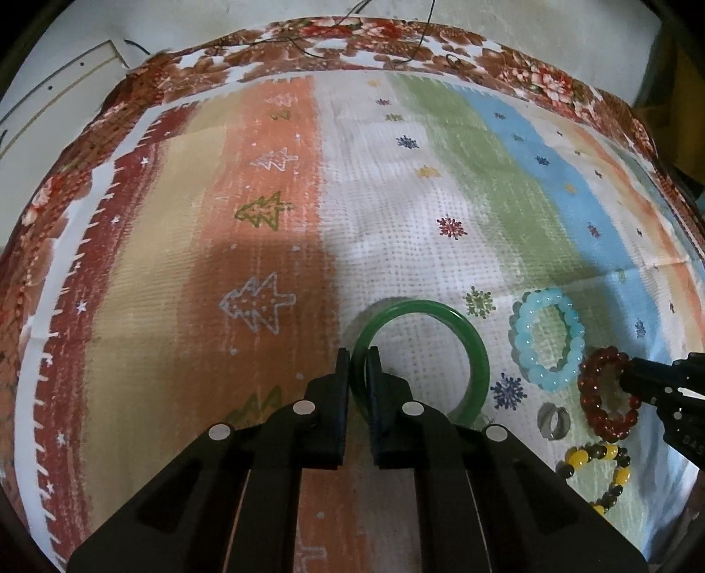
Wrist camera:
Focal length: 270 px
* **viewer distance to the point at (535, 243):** 18.3 centimeters
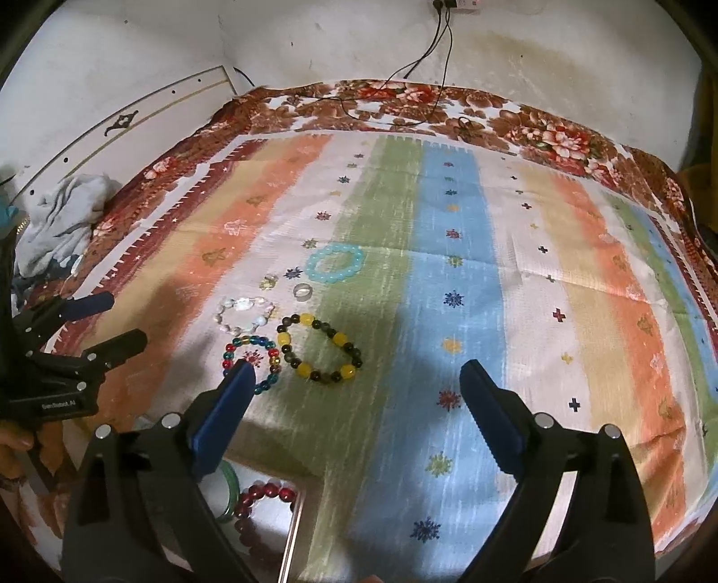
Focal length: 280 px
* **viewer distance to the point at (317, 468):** 18.8 centimeters
